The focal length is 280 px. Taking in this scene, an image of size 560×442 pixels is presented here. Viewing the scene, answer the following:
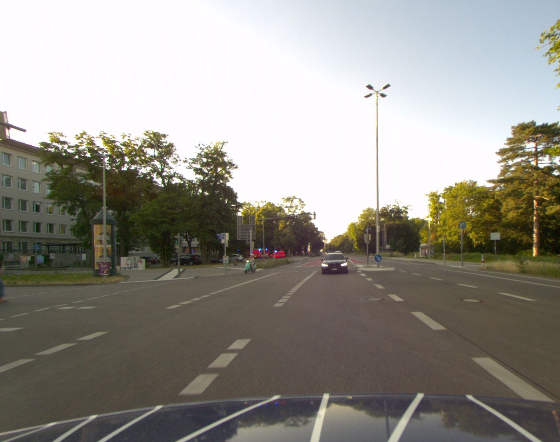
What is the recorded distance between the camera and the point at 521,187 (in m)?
46.7

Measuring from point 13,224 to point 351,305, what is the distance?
57.4 m

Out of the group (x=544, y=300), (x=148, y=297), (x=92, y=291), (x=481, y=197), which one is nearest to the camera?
(x=544, y=300)

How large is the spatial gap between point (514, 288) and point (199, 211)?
33.5m

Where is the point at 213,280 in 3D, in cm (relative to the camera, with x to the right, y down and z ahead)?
(-431, 410, 1946)

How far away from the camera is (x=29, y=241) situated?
50.1 metres

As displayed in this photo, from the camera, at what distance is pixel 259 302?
9341 mm

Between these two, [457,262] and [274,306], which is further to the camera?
[457,262]

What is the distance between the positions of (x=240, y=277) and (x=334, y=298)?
12115mm

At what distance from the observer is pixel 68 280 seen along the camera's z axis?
21.7 m

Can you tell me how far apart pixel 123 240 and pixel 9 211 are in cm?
1494

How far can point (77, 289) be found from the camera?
17.4 metres

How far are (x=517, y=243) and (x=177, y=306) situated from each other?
73.8 metres

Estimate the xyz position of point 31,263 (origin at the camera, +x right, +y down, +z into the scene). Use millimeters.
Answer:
(-30634, 5779, 40792)

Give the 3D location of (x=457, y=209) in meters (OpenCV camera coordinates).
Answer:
(38.06, -2.63, 54.52)

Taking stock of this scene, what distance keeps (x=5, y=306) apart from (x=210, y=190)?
27.9 meters

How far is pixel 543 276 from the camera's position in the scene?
42.2 feet

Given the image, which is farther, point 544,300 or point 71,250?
point 71,250

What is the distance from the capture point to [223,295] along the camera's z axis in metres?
11.4

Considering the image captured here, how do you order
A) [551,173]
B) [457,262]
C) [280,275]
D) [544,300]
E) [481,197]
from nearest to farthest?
[544,300] → [280,275] → [457,262] → [551,173] → [481,197]

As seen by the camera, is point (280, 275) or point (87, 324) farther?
point (280, 275)

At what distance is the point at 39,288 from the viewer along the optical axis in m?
18.7

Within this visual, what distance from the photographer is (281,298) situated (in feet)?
32.3
